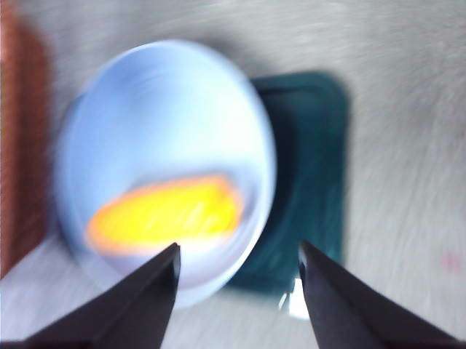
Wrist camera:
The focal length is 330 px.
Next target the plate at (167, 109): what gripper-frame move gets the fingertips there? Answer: left by 6.0 centimeters; up by 2.3 centimeters; forward by 17.0 centimeters
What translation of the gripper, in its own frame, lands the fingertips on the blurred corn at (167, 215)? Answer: left by 4.8 centimeters; down by 3.4 centimeters; forward by 9.1 centimeters
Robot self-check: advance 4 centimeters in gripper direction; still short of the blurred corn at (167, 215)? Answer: yep
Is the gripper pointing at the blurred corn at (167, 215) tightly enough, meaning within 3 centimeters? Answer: nope
